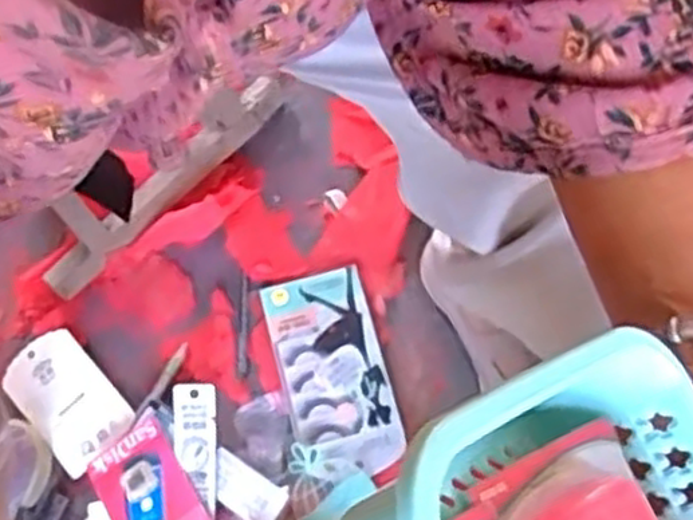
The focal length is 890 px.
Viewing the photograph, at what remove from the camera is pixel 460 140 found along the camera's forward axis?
0.366 meters

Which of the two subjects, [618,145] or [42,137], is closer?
[42,137]

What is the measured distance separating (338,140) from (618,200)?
572 mm

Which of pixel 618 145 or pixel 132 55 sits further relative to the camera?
pixel 618 145

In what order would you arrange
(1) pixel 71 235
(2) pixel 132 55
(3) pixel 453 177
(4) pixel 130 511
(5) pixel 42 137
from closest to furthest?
(2) pixel 132 55 < (5) pixel 42 137 < (3) pixel 453 177 < (4) pixel 130 511 < (1) pixel 71 235

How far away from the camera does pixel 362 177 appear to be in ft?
2.762

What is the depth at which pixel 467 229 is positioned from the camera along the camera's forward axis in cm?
48.0

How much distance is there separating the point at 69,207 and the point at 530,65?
569 mm

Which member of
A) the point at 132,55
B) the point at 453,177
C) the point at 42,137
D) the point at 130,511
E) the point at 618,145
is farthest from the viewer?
the point at 130,511

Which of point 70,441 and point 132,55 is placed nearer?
point 132,55

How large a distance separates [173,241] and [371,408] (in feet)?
0.804

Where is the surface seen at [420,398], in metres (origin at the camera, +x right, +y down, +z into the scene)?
(0.066, 0.125, 0.806)

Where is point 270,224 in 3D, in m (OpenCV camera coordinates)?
(-0.072, -0.033, 0.830)

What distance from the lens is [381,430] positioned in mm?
758

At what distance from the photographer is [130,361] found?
795 mm

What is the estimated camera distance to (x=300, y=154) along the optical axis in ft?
2.851

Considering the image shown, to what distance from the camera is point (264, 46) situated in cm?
32.2

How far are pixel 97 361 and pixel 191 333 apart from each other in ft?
0.289

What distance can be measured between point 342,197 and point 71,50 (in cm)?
63.4

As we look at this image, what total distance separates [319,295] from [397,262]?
3.21 inches

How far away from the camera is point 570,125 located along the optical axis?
0.311 m

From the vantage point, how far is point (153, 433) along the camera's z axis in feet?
2.433

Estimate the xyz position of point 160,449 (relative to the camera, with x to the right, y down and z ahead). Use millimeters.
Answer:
(-155, 158, 732)
